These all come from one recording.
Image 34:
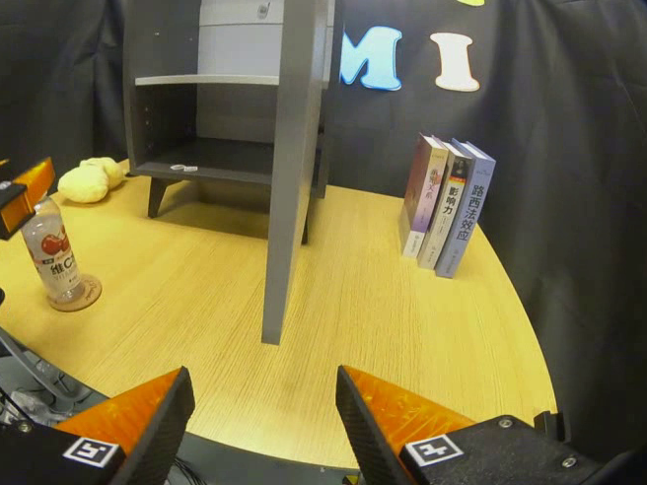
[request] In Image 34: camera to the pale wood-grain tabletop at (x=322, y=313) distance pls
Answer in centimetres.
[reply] 42 cm
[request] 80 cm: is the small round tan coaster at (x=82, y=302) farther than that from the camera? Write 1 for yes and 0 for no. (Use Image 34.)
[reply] 0
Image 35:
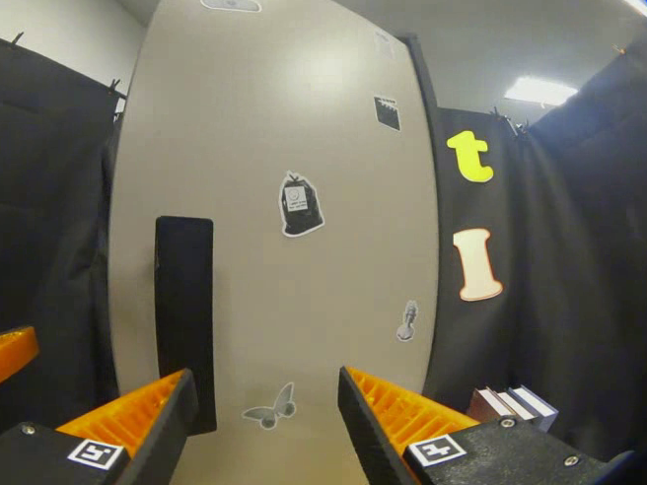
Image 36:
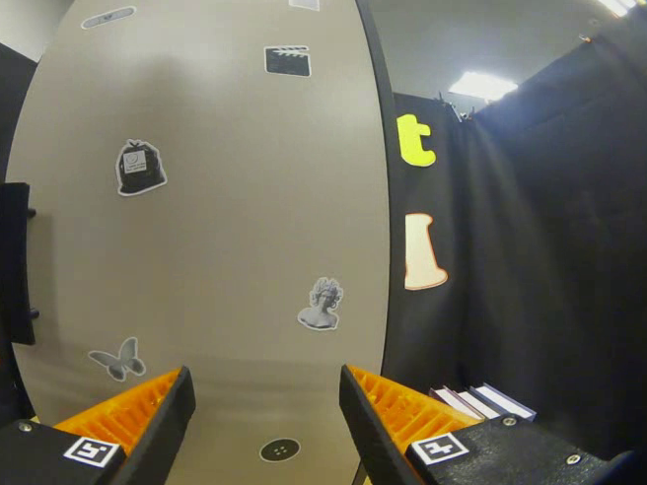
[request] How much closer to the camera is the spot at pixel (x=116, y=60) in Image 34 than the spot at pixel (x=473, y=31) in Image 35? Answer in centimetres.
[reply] 53 cm
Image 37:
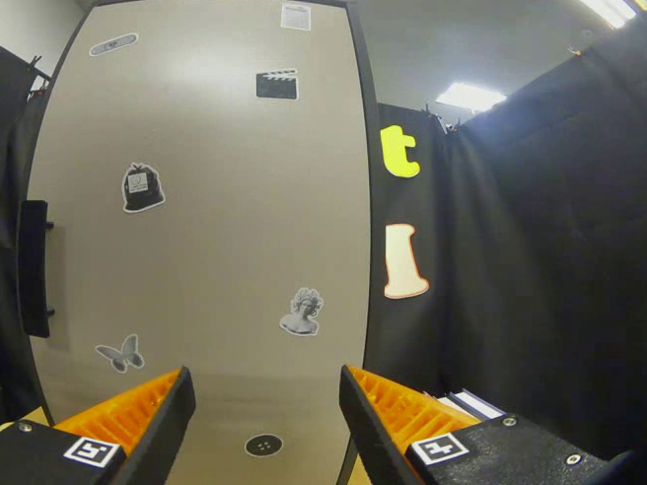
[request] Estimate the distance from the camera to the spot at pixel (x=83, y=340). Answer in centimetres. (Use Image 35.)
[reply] 68 cm
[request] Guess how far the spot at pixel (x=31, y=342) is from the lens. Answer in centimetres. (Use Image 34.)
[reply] 25 cm
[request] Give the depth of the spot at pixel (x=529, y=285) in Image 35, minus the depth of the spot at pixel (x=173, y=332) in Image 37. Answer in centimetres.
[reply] 50 cm
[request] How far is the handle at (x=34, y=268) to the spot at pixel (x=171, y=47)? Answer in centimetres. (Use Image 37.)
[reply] 30 cm
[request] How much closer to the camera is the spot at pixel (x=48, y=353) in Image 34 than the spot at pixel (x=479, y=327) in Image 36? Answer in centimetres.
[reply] 45 cm
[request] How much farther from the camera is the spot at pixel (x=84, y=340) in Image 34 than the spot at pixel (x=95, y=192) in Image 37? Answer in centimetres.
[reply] 6 cm
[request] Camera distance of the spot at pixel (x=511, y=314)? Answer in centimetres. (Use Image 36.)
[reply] 65 cm
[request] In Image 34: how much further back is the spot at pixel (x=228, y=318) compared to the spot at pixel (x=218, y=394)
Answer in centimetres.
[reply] 10 cm
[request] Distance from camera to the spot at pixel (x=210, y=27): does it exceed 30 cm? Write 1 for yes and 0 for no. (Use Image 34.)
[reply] 1
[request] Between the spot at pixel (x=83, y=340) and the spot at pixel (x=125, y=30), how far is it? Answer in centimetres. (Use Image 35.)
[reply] 196 cm
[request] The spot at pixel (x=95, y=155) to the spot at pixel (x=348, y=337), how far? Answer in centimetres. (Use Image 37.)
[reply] 31 cm
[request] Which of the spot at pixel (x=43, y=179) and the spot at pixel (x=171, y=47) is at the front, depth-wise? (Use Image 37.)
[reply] the spot at pixel (x=43, y=179)
